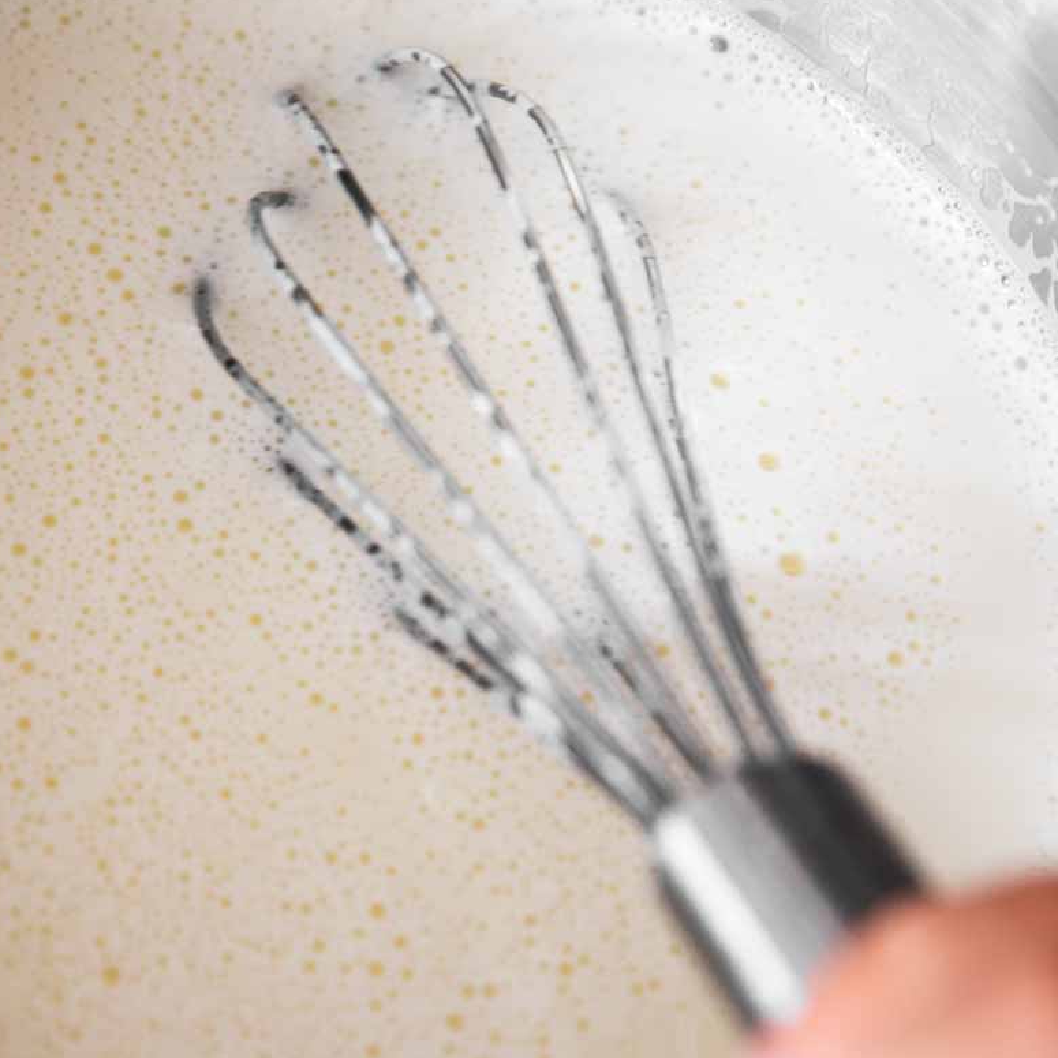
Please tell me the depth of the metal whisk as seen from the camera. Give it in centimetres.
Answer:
47.7
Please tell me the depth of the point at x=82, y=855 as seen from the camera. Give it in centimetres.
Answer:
45.6
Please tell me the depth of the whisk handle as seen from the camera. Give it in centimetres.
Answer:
36.2
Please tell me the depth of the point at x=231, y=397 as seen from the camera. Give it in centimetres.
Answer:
49.8
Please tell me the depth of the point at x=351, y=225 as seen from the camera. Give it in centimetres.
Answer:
51.6
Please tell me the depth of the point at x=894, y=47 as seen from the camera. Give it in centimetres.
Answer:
51.9
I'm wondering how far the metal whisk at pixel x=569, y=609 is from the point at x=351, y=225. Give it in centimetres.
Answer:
7.2
